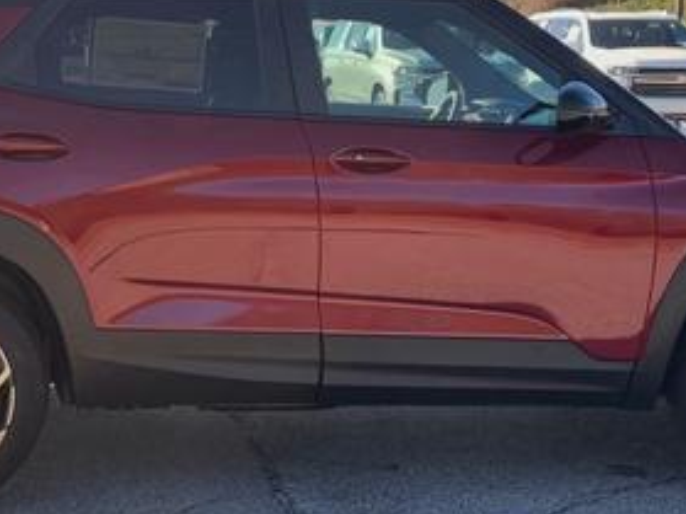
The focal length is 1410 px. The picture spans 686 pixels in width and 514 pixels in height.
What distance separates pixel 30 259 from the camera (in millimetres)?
4450

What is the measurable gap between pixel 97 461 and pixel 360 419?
3.83 ft

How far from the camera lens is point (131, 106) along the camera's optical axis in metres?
4.52

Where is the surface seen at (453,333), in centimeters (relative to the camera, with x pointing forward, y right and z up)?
(464, 36, -25)

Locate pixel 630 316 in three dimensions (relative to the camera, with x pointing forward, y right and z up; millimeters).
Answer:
(4719, 961, -197)

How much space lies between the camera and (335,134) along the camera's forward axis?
14.9 feet

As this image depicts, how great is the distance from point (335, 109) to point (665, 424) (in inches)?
86.0

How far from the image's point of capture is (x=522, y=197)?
4.59 meters

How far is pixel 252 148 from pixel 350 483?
129 centimetres

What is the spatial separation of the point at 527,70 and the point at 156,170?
4.30 feet

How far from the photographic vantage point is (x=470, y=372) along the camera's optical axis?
185 inches

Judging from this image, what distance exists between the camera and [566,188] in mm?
4624

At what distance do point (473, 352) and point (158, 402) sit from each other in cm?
105

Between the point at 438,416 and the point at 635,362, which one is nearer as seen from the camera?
the point at 635,362

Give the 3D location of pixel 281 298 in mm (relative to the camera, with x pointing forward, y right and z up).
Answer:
(4560, -199, -135)

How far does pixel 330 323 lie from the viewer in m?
4.59

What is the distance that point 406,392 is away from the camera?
185 inches

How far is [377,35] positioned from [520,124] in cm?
58

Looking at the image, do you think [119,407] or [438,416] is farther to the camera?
[438,416]

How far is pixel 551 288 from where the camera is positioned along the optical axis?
183 inches
